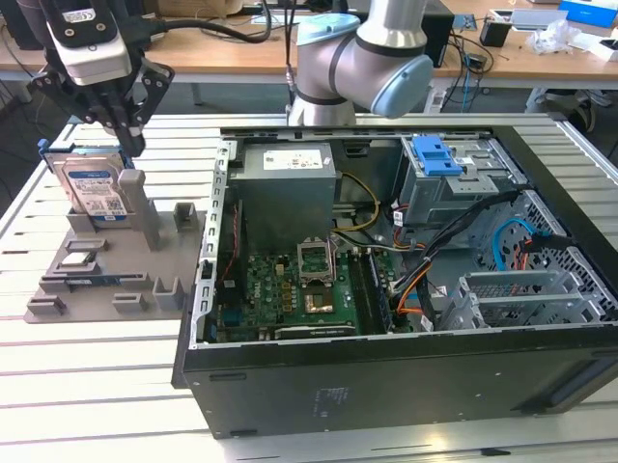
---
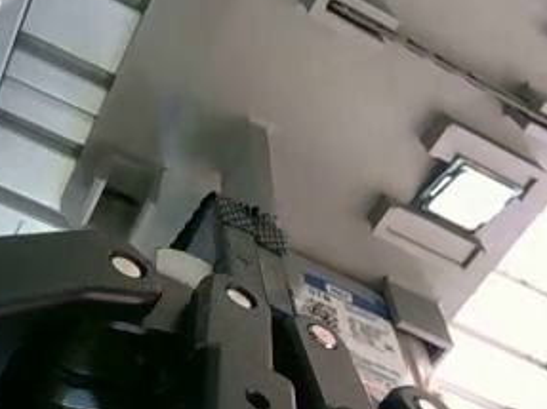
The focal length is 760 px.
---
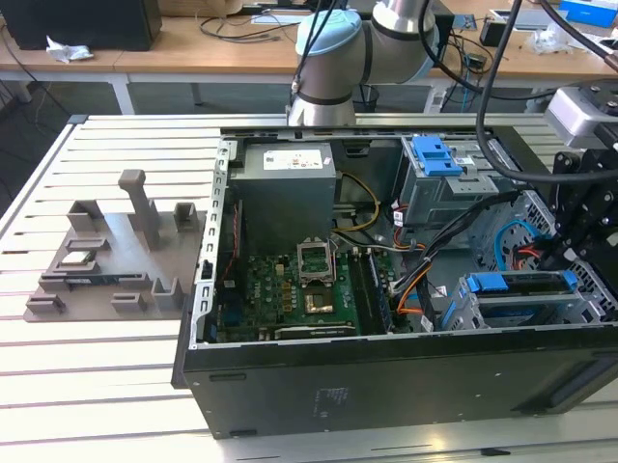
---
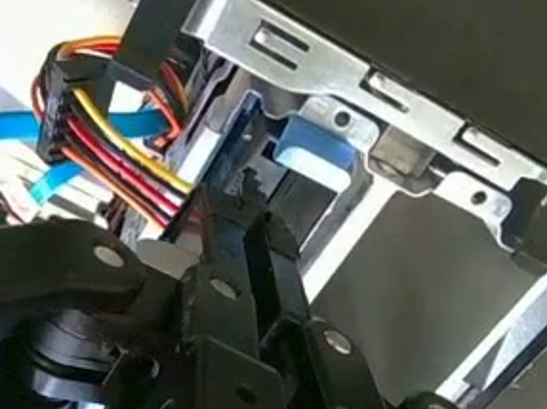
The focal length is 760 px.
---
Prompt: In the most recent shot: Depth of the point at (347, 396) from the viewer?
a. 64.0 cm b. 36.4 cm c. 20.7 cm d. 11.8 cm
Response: d.

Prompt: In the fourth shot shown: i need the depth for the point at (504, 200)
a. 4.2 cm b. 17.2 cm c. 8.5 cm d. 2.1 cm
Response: b.

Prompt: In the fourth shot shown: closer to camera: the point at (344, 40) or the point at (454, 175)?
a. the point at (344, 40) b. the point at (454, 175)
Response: a.

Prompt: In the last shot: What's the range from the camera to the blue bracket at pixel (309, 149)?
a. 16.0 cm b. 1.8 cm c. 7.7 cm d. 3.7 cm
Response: a.

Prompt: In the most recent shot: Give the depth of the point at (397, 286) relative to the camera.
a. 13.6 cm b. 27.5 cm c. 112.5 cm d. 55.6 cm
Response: b.

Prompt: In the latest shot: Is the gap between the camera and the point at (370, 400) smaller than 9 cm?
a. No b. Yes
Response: a.

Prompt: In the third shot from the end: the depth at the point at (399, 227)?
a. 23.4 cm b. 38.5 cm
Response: b.

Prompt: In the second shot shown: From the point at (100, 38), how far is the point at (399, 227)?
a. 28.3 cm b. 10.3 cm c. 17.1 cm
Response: c.

